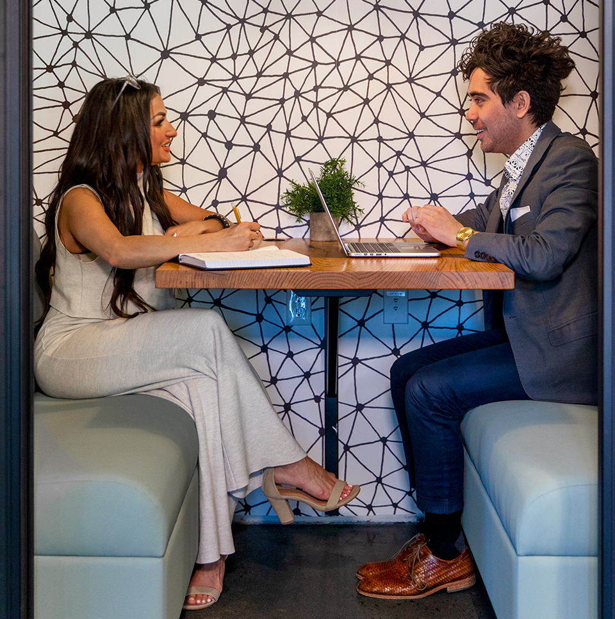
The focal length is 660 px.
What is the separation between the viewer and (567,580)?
4.17 feet

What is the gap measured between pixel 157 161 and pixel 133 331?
1.85ft

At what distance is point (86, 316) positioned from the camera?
1821 millimetres

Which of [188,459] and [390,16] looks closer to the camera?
[188,459]

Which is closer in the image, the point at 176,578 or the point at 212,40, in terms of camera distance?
the point at 176,578

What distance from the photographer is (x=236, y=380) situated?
1.71m

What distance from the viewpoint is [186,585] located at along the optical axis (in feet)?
5.04

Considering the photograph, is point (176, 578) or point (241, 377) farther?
point (241, 377)

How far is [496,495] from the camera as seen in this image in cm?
143

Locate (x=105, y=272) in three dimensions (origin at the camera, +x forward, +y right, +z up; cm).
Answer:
(184, -57, 11)

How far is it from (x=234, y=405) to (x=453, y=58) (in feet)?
4.43

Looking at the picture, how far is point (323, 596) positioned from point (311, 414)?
660 millimetres

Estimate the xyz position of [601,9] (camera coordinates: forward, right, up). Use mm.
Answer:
(1032, 462, 471)

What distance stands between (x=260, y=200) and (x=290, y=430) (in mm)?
803

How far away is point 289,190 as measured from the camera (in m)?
2.21

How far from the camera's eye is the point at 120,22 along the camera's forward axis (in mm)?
2146

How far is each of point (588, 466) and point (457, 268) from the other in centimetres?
50

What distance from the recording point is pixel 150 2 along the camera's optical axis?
7.04 feet

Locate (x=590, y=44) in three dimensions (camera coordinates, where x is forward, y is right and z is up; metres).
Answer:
(2.14, 0.92, 0.86)

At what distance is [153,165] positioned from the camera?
2.00 metres

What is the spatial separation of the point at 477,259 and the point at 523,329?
0.23 metres

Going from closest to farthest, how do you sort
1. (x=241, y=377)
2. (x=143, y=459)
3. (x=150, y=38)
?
(x=143, y=459) → (x=241, y=377) → (x=150, y=38)

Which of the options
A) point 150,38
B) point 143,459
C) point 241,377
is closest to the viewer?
point 143,459
